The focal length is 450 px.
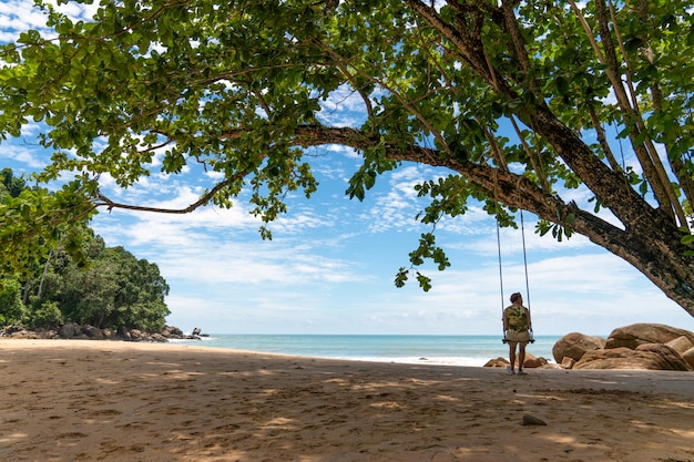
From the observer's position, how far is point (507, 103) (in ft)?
12.6

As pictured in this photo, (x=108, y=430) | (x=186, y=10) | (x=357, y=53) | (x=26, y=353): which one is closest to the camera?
(x=108, y=430)

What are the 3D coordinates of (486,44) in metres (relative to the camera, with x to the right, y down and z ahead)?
(1.79, -2.40, 5.85)

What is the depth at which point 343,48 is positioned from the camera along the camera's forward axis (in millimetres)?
7258

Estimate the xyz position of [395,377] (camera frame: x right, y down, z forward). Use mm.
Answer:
(802, 2435, 7547)

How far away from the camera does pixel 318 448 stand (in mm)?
3309

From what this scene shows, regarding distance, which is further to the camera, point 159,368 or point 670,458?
point 159,368

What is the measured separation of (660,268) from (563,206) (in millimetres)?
1194

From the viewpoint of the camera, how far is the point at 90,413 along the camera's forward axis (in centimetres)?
441

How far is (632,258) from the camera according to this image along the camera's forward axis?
15.1 feet

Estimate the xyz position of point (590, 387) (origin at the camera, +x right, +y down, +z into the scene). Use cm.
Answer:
(360, 232, 672)

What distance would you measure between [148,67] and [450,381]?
6427mm

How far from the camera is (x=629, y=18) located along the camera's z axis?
6211mm

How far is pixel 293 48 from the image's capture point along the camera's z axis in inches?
210

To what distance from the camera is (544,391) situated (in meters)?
6.16

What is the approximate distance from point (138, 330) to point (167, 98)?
189 ft

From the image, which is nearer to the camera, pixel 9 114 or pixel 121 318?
pixel 9 114

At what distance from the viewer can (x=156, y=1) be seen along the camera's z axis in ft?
17.6

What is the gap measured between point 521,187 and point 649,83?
183cm

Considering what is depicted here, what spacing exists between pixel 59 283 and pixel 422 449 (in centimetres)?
5243

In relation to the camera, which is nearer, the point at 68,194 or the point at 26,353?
the point at 68,194

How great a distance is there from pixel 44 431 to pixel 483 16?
6262 mm

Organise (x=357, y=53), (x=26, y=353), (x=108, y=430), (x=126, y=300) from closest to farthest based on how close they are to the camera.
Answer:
(x=108, y=430) < (x=357, y=53) < (x=26, y=353) < (x=126, y=300)
